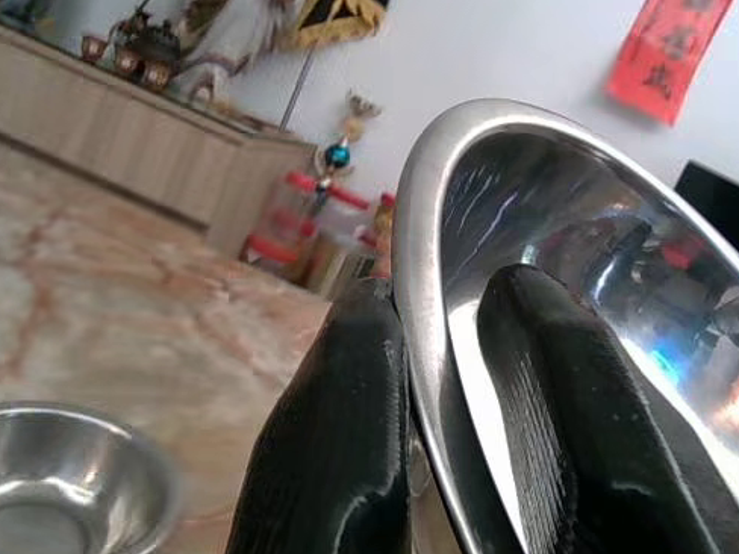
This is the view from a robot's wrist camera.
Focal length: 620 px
Input: Is the small bowl at 38,495 nearer the camera than the surface at 53,261, or is it the reverse? Reply in plain English.
Output: The small bowl at 38,495 is nearer the lens.
Input: For this image, determine the depth of the surface at 558,270. In inches, please. Reply in plain English.
Output: 7.0 inches.
Input: Check if the surface at 159,165 is closer to camera than the surface at 700,397.
Output: No
Input: Between the surface at 206,205 and the surface at 415,261, which is nearer the lens? Reply in plain English.
Output: That's the surface at 415,261.
